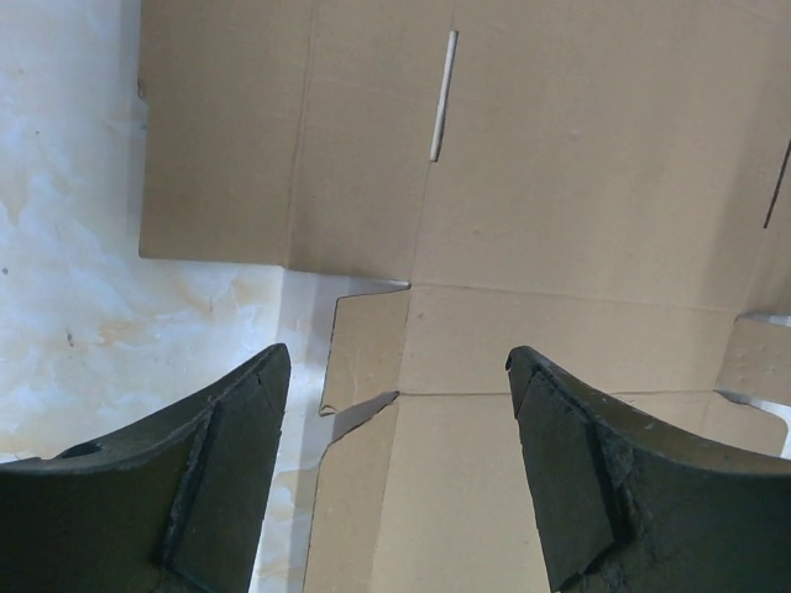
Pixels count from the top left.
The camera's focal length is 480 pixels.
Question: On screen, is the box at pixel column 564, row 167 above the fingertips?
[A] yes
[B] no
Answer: [A]

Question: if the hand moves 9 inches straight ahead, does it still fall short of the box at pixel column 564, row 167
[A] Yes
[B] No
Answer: [B]

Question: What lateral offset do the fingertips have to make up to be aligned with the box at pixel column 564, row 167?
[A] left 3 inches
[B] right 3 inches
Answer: [B]

